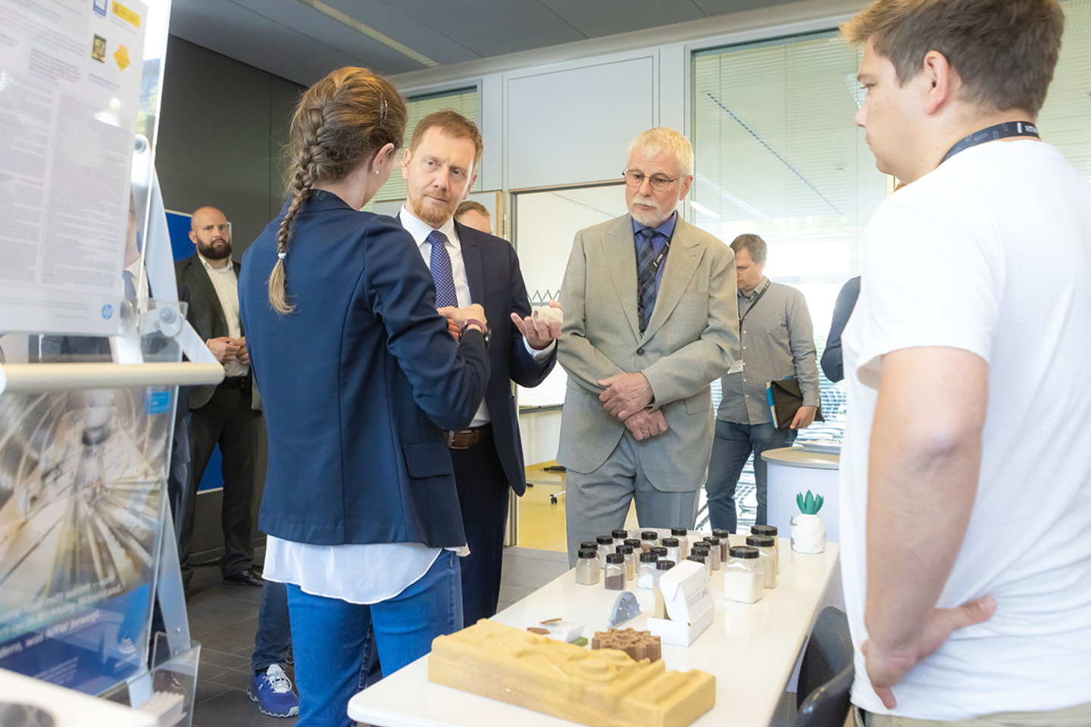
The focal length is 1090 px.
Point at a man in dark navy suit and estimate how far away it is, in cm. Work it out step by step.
Location: (507, 350)
Endpoints: (451, 110), (495, 612)
Size in pixels = sqrt((495 - 451)**2 + (612 - 110)**2) = 504 px
Physical size ~ 107.4 cm
Depth = focal length * physical size / size in pixels = 1090 * 107.4 / 504 = 232.3 cm
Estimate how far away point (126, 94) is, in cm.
149.3
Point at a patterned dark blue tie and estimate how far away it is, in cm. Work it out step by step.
Location: (645, 276)
Endpoints: (642, 332), (646, 227)
Size in pixels = sqrt((646 - 642)**2 + (332 - 227)**2) = 105 px
Physical size ~ 25.9 cm
Depth = focal length * physical size / size in pixels = 1090 * 25.9 / 105 = 268.9 cm
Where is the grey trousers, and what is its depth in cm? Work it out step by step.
Location: (617, 496)
Endpoints: (565, 505), (699, 491)
Size in pixels = sqrt((699 - 565)**2 + (505 - 491)**2) = 135 px
Physical size ~ 32.4 cm
Depth = focal length * physical size / size in pixels = 1090 * 32.4 / 135 = 261.6 cm
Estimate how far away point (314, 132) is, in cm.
178.8
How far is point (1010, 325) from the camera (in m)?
1.301
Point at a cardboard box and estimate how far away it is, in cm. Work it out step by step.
Location: (684, 605)
Endpoints: (676, 645), (693, 560)
Size in pixels = sqrt((693 - 676)**2 + (645 - 560)**2) = 87 px
Physical size ~ 13.3 cm
Depth = focal length * physical size / size in pixels = 1090 * 13.3 / 87 = 166.6 cm
